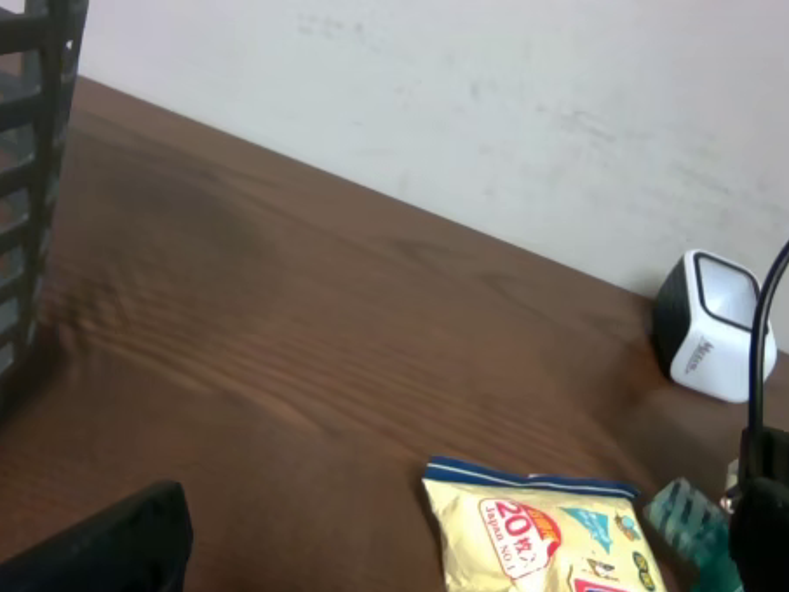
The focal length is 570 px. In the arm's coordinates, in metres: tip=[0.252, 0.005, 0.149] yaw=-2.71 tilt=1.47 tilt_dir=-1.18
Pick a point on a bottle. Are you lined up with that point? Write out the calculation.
Bottle: pixel (687, 516)
Spot straight below the gripper: below the image
Error right in the image ≈ 0.194 m
Error up in the image ≈ 0.147 m
Image right, in the arm's axes = (cos(yaw), sin(yaw)) = (cos(-2.71), sin(-2.71)) = (-0.908, -0.418)
Image up, in the arm's axes = (-sin(yaw), cos(yaw)) = (0.418, -0.908)
Move = error right × image right + error up × image up = 0.194 × (-0.908, -0.418) + 0.147 × (0.418, -0.908) = (-0.115, -0.215) m
New position = tip + move = (0.252, 0.005) + (-0.115, -0.215) = (0.137, -0.210) m
Distance to move = √((-0.115)² + (-0.215)²) = 0.244 m
Lined up (within 0.02 m)? 0.244 ≥ 0.02, so no
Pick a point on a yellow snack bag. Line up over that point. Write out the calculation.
Yellow snack bag: pixel (547, 558)
Spot straight below the gripper: below the image
Error right in the image ≈ 0.097 m
Error up in the image ≈ 0.095 m
Image right, in the arm's axes = (cos(yaw), sin(yaw)) = (cos(-2.71), sin(-2.71)) = (-0.908, -0.418)
Image up, in the arm's axes = (-sin(yaw), cos(yaw)) = (0.418, -0.908)
Move = error right × image right + error up × image up = 0.097 × (-0.908, -0.418) + 0.095 × (0.418, -0.908) = (-0.048, -0.127) m
New position = tip + move = (0.252, 0.005) + (-0.048, -0.127) = (0.204, -0.122) m
Distance to move = √((-0.048)² + (-0.127)²) = 0.136 m
Lined up already (within 0.02 m)? 0.136 ≥ 0.02, so no
